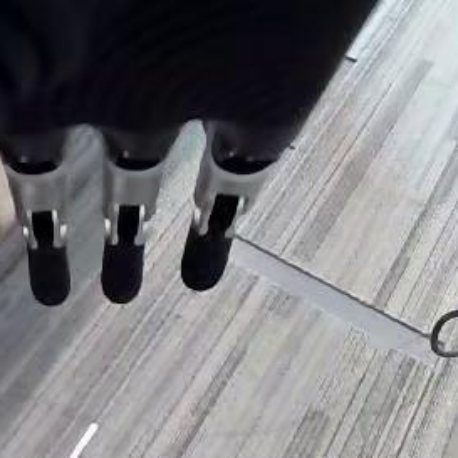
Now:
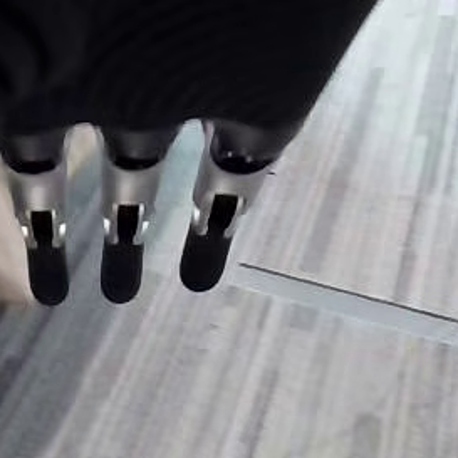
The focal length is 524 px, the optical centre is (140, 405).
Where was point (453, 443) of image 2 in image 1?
on the gripper
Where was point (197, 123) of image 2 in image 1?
on the gripper
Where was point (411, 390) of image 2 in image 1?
on the gripper
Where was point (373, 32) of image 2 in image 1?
on the gripper
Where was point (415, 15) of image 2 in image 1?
on the gripper
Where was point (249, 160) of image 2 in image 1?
on the gripper
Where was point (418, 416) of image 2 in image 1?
on the gripper
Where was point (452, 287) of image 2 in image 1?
on the gripper
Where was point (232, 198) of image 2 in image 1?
on the gripper
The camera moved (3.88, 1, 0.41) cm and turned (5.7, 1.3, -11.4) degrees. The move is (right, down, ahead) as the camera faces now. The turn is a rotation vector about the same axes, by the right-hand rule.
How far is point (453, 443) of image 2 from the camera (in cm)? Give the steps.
In image 1: it moves with the camera, so can't triangulate
Depth by eye: about 7.0 cm
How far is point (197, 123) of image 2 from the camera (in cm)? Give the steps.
In image 1: it moves with the camera, so can't triangulate
Depth by eye: about 7.5 cm
